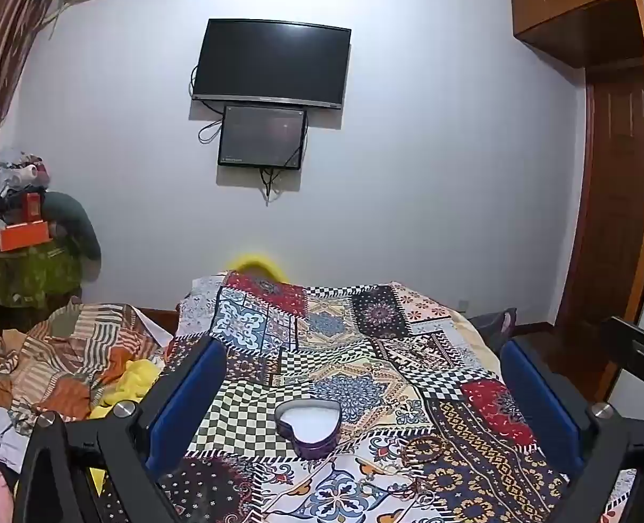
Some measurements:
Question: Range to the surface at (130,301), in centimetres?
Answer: 160.6 centimetres

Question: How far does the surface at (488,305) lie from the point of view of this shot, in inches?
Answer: 75.1 inches

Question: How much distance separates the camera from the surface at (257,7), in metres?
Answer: 1.294 metres

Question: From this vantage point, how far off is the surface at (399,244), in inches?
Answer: 67.6 inches

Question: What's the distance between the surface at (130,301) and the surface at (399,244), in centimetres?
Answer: 153.5 centimetres

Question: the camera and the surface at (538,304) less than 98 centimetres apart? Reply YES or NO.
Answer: NO

